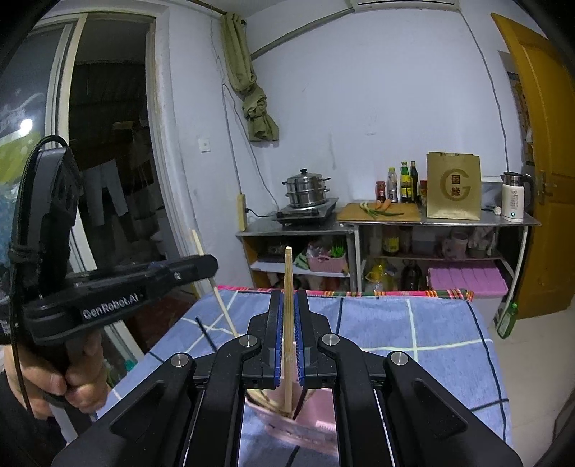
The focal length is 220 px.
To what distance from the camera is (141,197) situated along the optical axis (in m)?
2.658

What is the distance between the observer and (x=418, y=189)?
1203 millimetres

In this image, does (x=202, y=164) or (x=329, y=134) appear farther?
(x=329, y=134)

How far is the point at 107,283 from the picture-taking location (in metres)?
0.080

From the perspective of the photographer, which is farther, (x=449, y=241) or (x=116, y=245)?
(x=116, y=245)

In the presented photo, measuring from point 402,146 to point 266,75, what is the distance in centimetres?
115.9

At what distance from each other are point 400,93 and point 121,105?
3144 millimetres

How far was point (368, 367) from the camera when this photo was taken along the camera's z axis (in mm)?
64

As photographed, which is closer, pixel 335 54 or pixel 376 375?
pixel 376 375

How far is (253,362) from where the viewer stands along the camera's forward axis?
70mm

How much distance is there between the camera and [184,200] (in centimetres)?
111.9

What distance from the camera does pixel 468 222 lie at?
2.583 feet

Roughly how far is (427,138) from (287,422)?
5.061 feet

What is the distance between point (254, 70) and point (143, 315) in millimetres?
2457

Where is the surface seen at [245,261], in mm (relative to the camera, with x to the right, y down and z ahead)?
(-283, 142, 1508)

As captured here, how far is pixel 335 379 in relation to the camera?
0.064 meters

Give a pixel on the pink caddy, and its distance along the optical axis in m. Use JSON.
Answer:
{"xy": [318, 404], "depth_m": 0.215}

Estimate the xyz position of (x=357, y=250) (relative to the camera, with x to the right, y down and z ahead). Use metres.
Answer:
(0.381, 0.052, 1.138)
